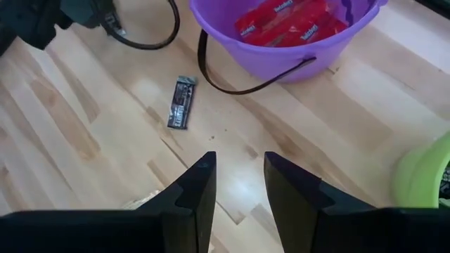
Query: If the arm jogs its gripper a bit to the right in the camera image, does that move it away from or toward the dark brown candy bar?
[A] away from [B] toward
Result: A
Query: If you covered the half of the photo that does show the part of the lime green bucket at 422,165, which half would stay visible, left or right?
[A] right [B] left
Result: B
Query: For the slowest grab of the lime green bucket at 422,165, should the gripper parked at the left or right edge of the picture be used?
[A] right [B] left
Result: B
